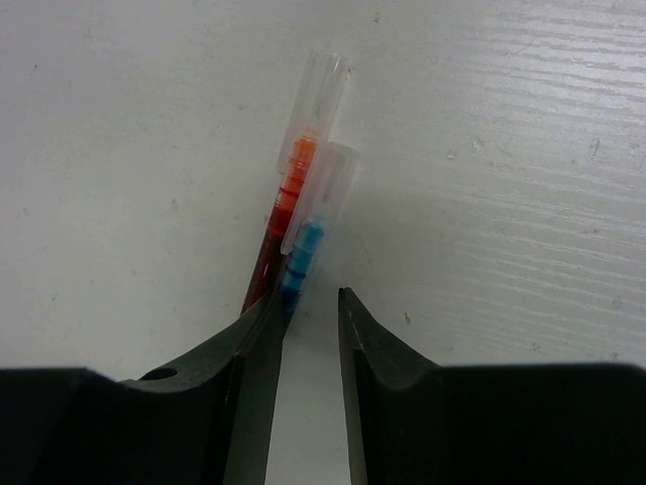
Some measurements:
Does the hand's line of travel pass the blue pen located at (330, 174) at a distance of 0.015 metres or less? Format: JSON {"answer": false}
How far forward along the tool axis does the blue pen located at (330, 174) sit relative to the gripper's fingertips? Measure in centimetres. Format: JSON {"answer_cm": 3}
